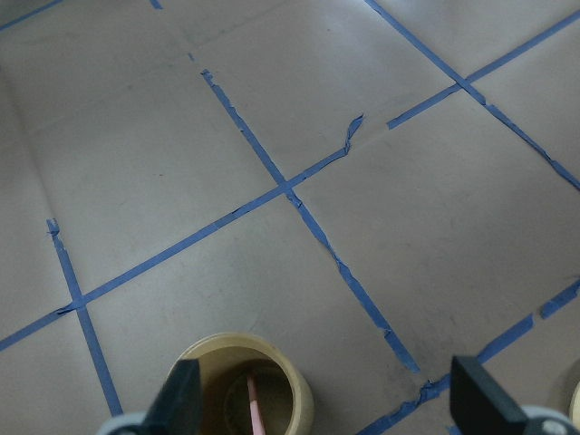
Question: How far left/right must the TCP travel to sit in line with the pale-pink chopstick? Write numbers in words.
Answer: Left by four centimetres.

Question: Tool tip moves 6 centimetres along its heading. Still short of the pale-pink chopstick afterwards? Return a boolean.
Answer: True

